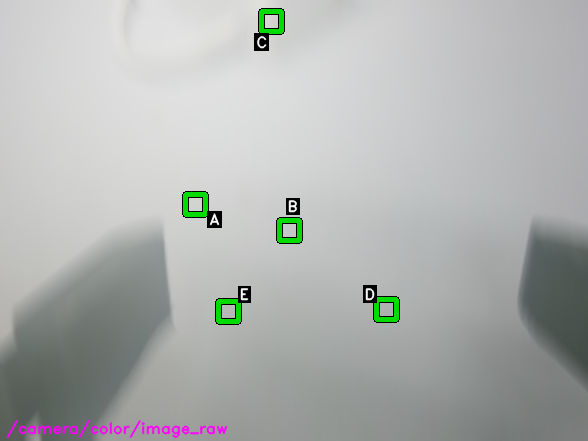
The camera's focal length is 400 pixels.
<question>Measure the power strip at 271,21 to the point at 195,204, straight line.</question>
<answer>0.084 m.</answer>
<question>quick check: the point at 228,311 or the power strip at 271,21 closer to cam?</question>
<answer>The point at 228,311.</answer>
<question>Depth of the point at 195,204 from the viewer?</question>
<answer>0.145 m.</answer>
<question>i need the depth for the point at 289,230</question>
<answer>0.135 m.</answer>
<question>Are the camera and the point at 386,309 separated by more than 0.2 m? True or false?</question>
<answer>False.</answer>
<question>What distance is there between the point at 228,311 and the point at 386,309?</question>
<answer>0.048 m.</answer>
